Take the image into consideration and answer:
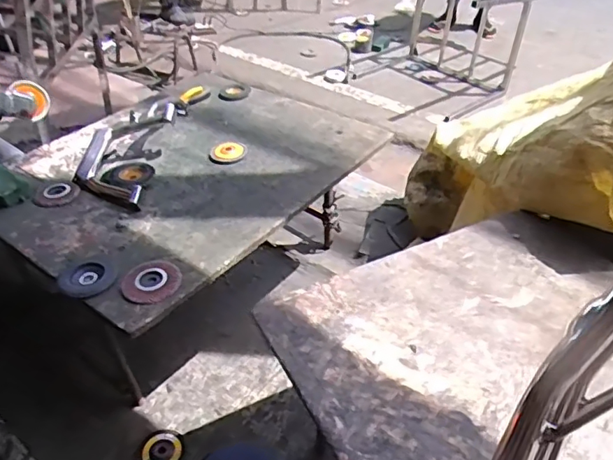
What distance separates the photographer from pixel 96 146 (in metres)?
1.125

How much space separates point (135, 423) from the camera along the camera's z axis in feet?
3.547

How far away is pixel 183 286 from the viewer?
0.845 metres

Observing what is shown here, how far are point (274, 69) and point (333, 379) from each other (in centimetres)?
228.4

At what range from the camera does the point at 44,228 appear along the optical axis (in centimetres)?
98.3

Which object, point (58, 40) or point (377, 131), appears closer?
point (377, 131)

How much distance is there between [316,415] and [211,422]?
0.527 metres

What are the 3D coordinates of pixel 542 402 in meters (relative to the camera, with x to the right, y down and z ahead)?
(0.149, 0.109, 0.332)

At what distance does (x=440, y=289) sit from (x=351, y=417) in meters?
0.264

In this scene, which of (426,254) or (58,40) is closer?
(426,254)

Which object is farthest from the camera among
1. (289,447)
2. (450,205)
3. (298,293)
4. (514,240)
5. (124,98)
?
(124,98)

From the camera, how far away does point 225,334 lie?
50.66 inches

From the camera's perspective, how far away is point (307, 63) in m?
2.809

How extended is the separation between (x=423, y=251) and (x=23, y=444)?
0.830 meters

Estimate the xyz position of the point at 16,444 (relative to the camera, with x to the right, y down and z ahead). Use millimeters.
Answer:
(-548, 406, 983)

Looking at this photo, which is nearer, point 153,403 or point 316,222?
point 153,403

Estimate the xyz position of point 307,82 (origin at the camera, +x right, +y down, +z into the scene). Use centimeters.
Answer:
(0.4, -76.1, 270.8)

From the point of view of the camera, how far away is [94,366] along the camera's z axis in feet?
3.541

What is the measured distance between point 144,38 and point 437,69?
1.539m

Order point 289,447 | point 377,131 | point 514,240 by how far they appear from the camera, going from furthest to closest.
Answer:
point 377,131, point 289,447, point 514,240

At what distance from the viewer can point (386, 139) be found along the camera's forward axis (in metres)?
1.207

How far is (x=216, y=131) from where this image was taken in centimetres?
124.9

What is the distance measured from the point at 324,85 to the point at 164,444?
2.067 m
